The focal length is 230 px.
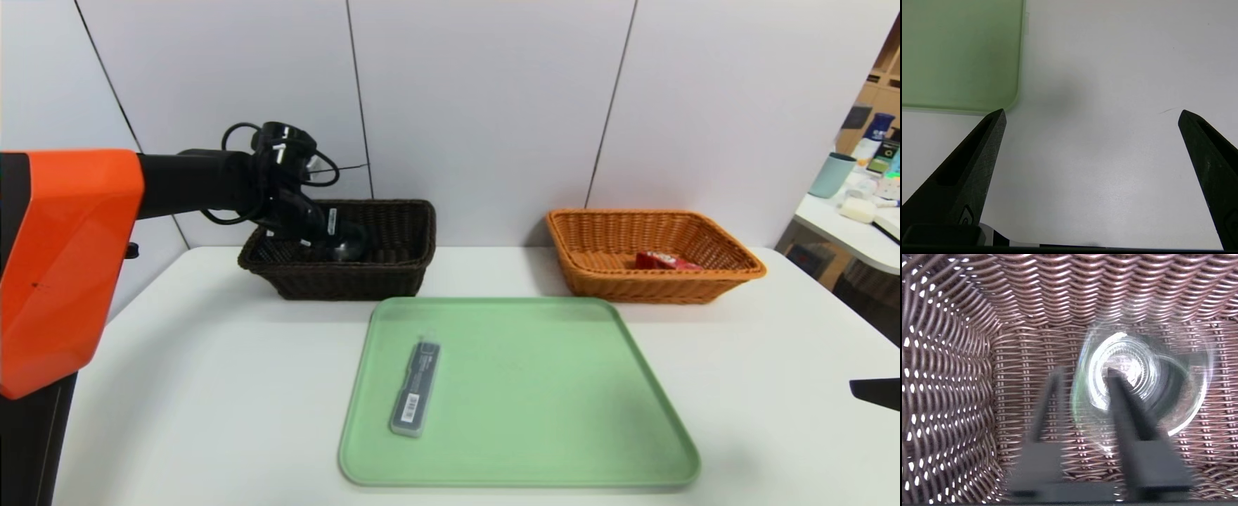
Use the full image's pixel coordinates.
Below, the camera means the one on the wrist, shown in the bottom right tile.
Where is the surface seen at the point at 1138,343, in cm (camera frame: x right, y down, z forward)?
(5.8, -3.1, 19.4)

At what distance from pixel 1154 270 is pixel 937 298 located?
0.431 ft

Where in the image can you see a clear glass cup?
[1122,355]

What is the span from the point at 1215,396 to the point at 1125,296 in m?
0.12

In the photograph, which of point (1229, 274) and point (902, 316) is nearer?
point (902, 316)

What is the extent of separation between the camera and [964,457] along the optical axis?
150 millimetres

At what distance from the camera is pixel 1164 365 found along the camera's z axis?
194 millimetres

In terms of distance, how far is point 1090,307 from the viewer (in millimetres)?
176

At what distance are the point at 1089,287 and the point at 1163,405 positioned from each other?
0.11 m

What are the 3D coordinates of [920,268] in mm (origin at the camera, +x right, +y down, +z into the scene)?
(-76, -57, 113)

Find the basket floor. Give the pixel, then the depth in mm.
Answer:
[931,376], 126 mm

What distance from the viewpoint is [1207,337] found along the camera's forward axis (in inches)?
7.85

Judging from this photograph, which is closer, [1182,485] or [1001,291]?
[1182,485]

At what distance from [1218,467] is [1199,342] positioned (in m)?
0.11

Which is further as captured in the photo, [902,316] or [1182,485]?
[902,316]

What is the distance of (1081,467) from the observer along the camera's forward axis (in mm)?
189

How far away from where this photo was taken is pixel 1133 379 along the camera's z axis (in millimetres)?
190

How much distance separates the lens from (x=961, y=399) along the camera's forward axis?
0.495 feet

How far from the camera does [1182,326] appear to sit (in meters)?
0.20
